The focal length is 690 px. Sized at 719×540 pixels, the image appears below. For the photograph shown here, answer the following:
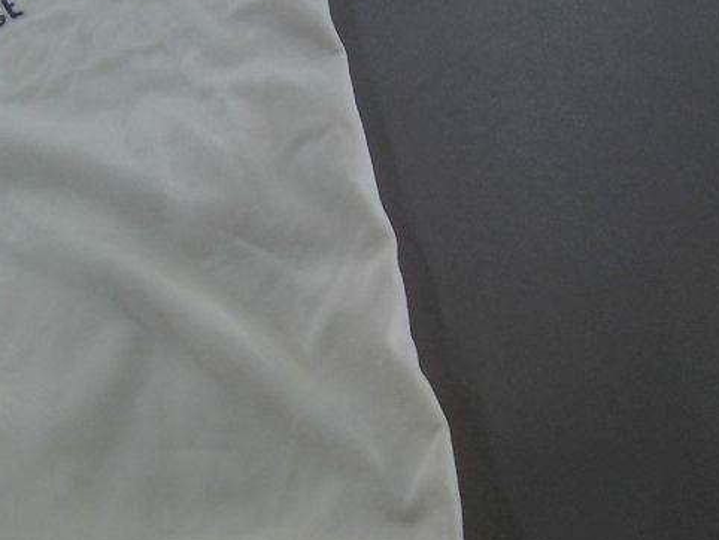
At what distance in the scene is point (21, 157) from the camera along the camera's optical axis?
0.235 metres

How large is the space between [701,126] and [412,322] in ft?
0.353

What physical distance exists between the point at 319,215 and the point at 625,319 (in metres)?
0.095

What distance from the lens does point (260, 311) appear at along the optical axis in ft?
0.679

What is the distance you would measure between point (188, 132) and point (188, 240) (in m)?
0.039

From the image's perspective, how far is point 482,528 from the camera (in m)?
0.184

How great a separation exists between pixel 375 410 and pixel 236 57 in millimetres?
129

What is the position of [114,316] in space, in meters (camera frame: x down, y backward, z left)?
(0.014, -0.213, 0.075)

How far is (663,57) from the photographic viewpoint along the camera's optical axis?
0.218 m

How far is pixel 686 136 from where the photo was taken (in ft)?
0.685

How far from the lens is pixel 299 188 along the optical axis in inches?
8.55

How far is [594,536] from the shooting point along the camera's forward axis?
18.0 centimetres

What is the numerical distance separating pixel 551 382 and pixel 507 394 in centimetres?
1.3

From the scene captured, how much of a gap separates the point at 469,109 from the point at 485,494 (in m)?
0.118

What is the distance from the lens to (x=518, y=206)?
0.210m

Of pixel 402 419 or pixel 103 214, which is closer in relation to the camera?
pixel 402 419

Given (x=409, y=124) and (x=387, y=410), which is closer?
(x=387, y=410)

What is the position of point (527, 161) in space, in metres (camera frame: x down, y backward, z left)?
(-0.034, -0.213, -0.052)

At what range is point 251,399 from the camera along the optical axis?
0.654 feet

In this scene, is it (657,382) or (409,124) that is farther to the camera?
(409,124)

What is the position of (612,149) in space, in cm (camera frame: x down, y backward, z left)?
(-3.7, -21.1, -7.8)
